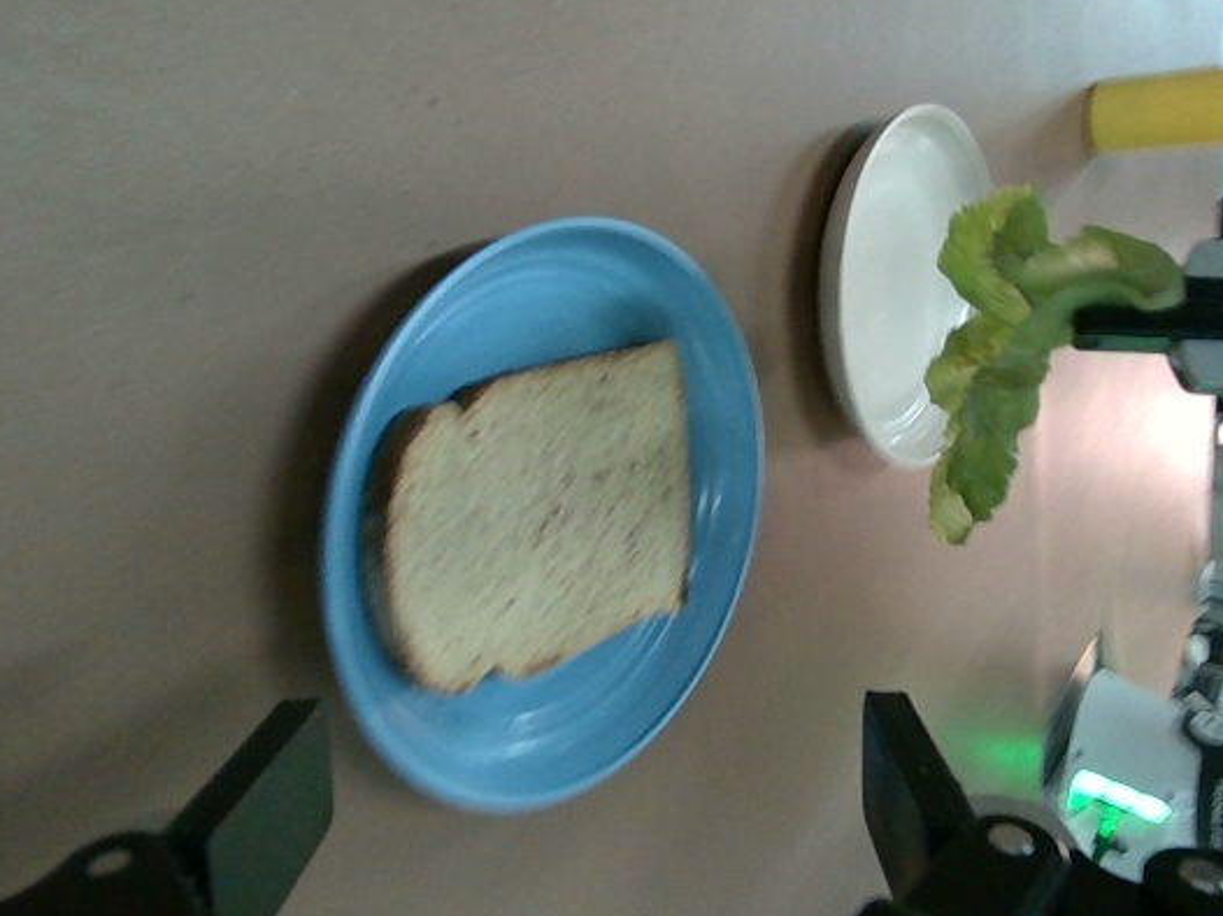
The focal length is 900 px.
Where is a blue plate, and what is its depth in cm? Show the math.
Location: (575, 284)
Edges: (482, 811), (600, 220)
Size in pixels = √((600 - 482)² + (811 - 220)²) = 603 px
True size ≈ 20.1 cm
Depth = focal length · true size / size in pixels = 900 · 20.1 / 603 = 30.0 cm
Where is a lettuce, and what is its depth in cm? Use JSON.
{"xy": [1026, 282], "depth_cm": 37.3}
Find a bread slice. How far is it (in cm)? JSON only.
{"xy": [528, 498], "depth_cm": 30.3}
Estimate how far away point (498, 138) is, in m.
0.31
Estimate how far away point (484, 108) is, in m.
0.30
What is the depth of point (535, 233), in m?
0.29
